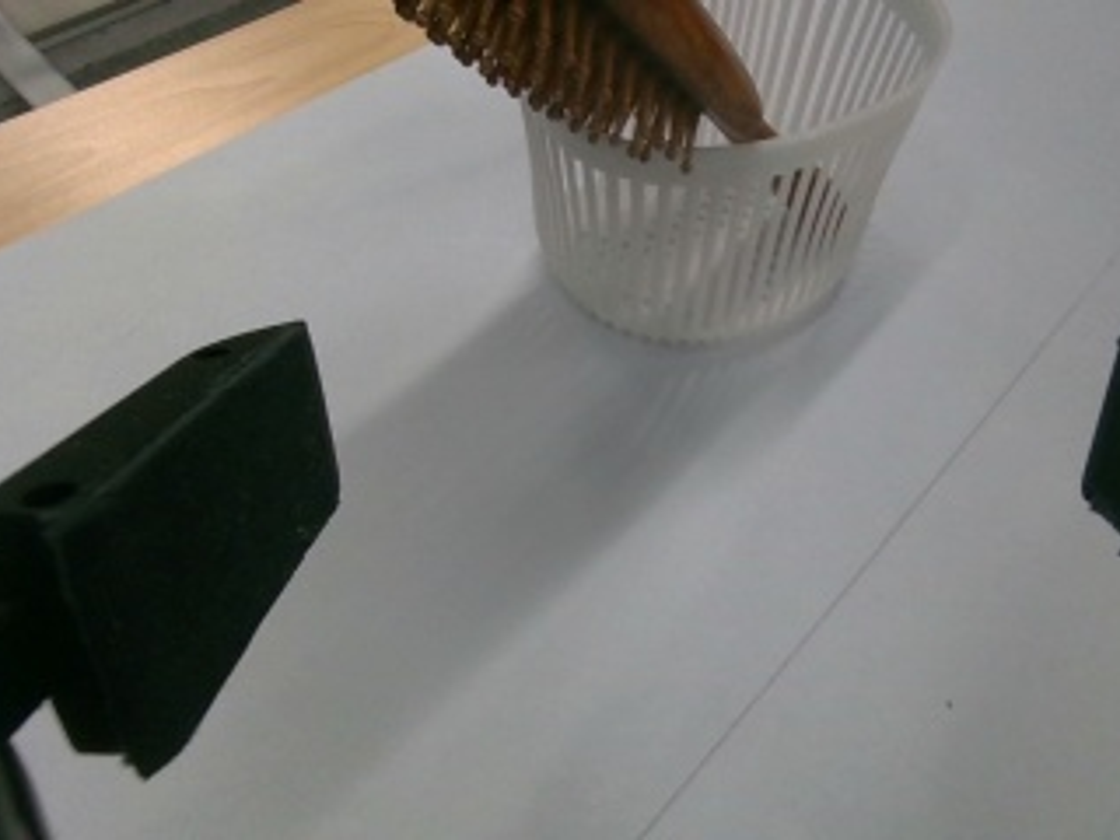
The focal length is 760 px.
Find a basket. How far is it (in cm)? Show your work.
Pixel: (701, 253)
Opposite edges: (533, 171), (887, 171)
Span in pixels = 887 - 533 = 354 px
True span ≈ 11.2 cm
Distance = focal length · true span / span in pixels = 760 · 11.2 / 354 = 24.0 cm
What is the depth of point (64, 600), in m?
0.05
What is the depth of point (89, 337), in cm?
25.9
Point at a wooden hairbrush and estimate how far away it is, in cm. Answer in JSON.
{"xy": [621, 64], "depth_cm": 16.7}
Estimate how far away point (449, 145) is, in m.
0.32
